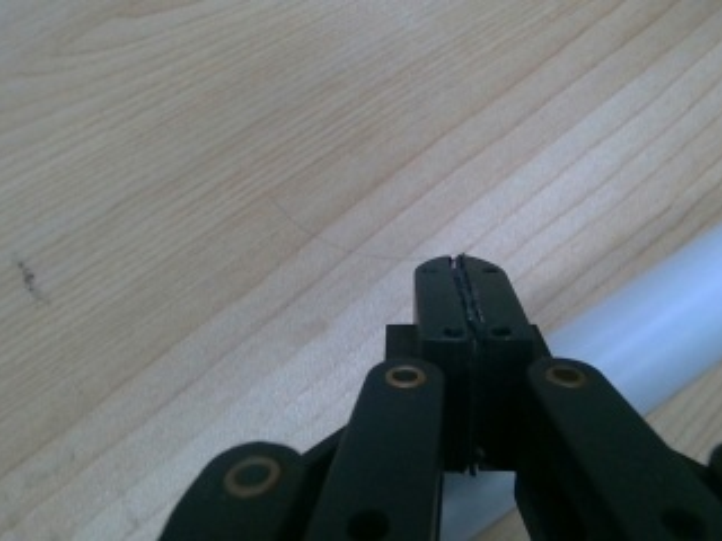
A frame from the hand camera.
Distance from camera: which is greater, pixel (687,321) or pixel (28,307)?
pixel (28,307)
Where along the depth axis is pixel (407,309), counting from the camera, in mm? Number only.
125
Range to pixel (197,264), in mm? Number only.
136
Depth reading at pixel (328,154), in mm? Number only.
142
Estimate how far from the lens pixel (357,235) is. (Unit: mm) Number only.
133
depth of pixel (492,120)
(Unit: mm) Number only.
139
